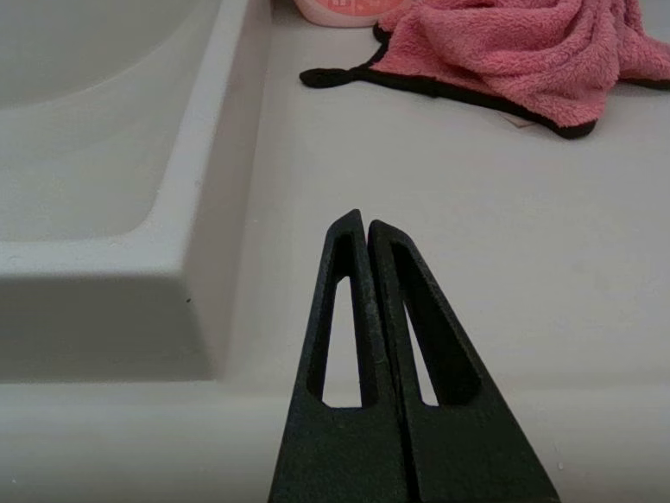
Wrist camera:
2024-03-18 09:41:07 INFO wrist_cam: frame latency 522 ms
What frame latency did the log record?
522 ms
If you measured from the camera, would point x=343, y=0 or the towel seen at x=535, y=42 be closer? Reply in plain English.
The towel seen at x=535, y=42 sits closer.
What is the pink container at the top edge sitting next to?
It is next to a pink cloth with black trim.
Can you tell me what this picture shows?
A black two-fingered gripper points over a white surface beside a raised white basin, with a pink cloth and part of a pink container at the top.
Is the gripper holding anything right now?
No, nothing
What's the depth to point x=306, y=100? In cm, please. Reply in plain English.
About 33.6 cm from the camera.
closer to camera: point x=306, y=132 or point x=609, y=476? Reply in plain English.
That's point x=609, y=476.
